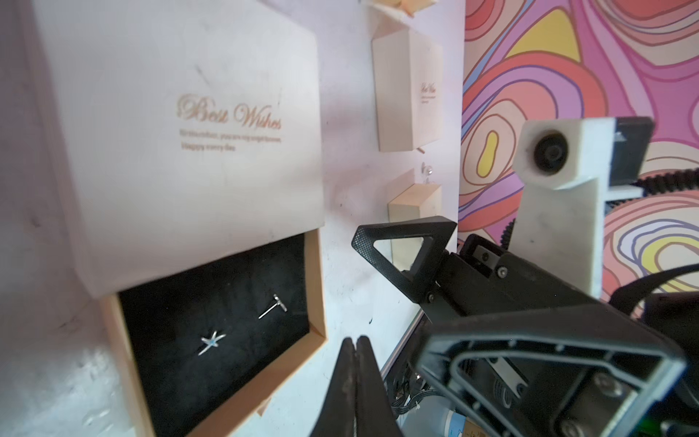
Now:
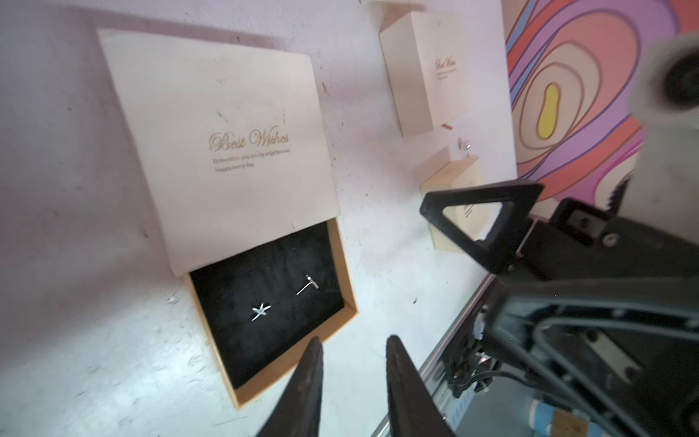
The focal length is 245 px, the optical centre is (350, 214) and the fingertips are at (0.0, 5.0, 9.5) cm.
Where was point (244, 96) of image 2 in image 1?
[235, 56]
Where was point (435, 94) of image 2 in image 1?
[418, 116]
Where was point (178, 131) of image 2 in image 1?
[134, 77]
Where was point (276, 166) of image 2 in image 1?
[261, 157]
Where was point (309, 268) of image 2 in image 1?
[278, 286]
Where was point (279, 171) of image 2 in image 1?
[264, 164]
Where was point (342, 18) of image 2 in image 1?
[342, 12]
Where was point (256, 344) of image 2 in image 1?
[199, 386]
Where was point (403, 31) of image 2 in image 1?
[399, 46]
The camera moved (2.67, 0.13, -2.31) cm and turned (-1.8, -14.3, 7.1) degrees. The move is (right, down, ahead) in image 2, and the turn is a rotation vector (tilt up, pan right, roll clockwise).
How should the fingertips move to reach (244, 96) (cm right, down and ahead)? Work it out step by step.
Same point in image 1: (235, 56)
Lens distortion: small
Corrected for the turn = (235, 56) rotated by (1.8, 14.3, -7.1) degrees = (284, 70)
Parallax in x = 284 - 244 = 40 px
Pixels from centre = 284 - 350 = -66 px
Depth = (focal length · move right - pixels from centre · move ahead) / parallax = (245 · 2.67 - (-66) · (-2.31)) / 40 = (654.15 - 152.46) / 40 = 501.69 / 40 = 12.5 cm
Right of the camera ≈ -5.5 cm
Down from the camera ≈ -5.7 cm
From the fingertips = (right, down, depth) - fingertips = (-5.5, -5.7, 12.5) - (0.0, 5.0, 9.5) = (-5.5, -10.7, 3.0) cm
Between the fingers? no
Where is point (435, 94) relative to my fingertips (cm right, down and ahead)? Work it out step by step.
Same point in image 1: (418, 116)
Lens distortion: small
Corrected for the turn = (418, 116) rotated by (1.8, 14.3, -7.1) degrees = (476, 83)
Parallax in x = 476 - 435 = 41 px
Pixels from centre = 476 - 350 = 126 px
Depth = (focal length · move right - pixels from centre · move ahead) / parallax = (245 · 2.67 - 126 · (-2.31)) / 41 = (654.15 - (-291.06)) / 41 = 945.21 / 41 = 23.1 cm
Right of the camera ≈ 7.9 cm
Down from the camera ≈ -10.6 cm
From the fingertips = (right, down, depth) - fingertips = (7.9, -10.6, 23.1) - (0.0, 5.0, 9.5) = (7.9, -15.6, 13.6) cm
Between the fingers? no
